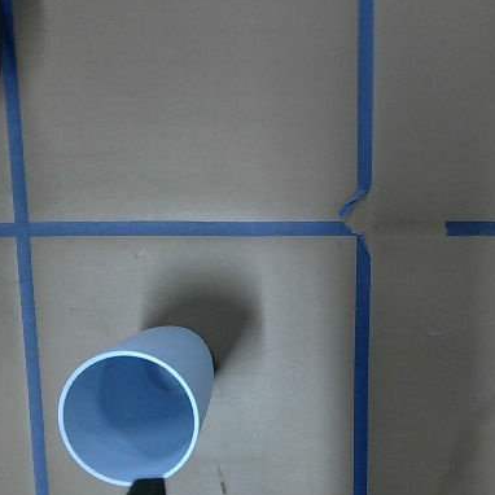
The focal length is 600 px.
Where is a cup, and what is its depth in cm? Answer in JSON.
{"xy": [135, 403], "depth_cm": 40.7}
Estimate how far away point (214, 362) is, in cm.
43.3
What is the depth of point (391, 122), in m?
0.401
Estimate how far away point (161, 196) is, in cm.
41.5
